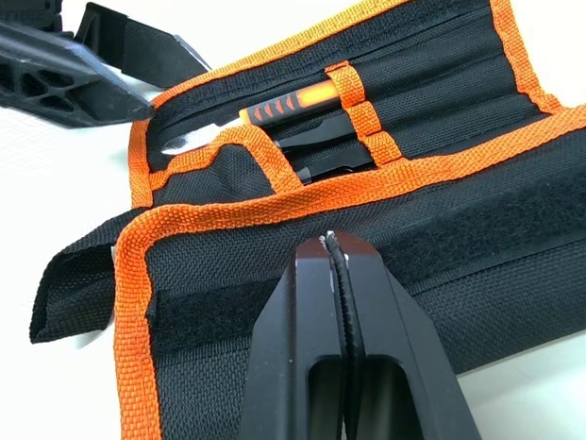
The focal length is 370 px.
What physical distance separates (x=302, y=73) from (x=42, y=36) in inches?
3.75

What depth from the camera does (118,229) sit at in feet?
0.405

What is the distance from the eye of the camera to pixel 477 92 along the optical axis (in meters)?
0.137

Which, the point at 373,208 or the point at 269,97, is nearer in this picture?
the point at 373,208

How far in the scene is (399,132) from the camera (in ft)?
0.451

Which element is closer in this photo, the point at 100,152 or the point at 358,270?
the point at 358,270

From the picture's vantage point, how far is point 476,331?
0.091 meters

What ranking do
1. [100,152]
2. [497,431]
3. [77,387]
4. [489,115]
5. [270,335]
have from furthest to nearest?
1. [100,152]
2. [489,115]
3. [77,387]
4. [497,431]
5. [270,335]

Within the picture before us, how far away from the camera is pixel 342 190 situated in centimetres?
11.9

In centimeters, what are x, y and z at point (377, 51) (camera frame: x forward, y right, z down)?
(15.0, 3.5, -6.9)

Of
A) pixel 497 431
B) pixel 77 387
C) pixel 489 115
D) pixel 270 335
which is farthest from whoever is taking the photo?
pixel 489 115

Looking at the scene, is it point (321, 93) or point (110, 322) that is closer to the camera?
point (110, 322)

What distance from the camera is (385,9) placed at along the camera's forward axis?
0.150 m

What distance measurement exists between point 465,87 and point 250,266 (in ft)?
0.344

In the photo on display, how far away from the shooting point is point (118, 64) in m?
0.180

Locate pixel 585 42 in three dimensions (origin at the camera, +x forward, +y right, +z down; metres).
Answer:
(0.146, 0.118, -0.071)

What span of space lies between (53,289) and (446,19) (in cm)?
17.5

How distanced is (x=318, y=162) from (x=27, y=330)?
117 mm

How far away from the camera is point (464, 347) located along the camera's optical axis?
0.091 metres

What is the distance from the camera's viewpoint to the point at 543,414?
8.5cm

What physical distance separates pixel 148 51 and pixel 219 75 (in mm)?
46

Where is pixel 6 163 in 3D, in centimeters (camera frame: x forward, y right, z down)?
(18.5, -14.7, -2.9)
